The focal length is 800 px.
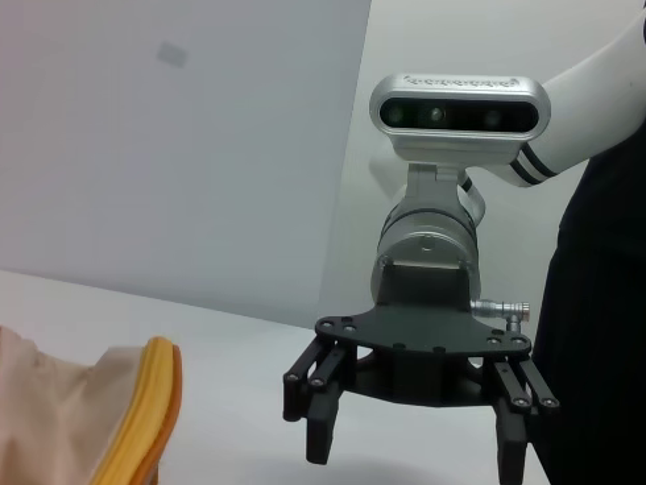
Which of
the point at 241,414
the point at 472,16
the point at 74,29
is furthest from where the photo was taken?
the point at 472,16

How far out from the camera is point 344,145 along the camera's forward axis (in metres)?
0.88

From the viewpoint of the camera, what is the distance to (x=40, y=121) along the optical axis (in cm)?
87.8

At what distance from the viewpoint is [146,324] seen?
2.588 ft

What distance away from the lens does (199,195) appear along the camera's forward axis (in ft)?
2.92

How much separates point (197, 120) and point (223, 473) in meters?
0.46

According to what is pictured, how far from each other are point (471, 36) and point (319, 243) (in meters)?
0.94

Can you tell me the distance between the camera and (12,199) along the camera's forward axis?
0.89m

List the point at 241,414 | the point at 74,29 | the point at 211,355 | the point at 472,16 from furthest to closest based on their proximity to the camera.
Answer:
1. the point at 472,16
2. the point at 74,29
3. the point at 211,355
4. the point at 241,414

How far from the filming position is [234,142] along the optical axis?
0.88 m

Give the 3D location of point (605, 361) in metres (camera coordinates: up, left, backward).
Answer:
(-0.126, -0.300, -0.867)

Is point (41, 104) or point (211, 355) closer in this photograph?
point (211, 355)

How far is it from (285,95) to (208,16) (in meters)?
0.12

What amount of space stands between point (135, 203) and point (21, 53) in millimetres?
202

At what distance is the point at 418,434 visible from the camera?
0.64 meters

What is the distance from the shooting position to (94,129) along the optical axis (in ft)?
2.88

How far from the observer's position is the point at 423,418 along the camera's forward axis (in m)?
0.67

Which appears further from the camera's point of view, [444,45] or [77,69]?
[444,45]

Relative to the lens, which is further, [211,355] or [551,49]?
[551,49]

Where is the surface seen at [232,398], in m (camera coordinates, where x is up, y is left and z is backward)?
(-0.124, 0.072, -0.641)

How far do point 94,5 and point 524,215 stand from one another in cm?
117.0

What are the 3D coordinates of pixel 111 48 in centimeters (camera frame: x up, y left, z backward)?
(21.1, 22.9, -86.5)

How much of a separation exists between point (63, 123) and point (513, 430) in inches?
27.09
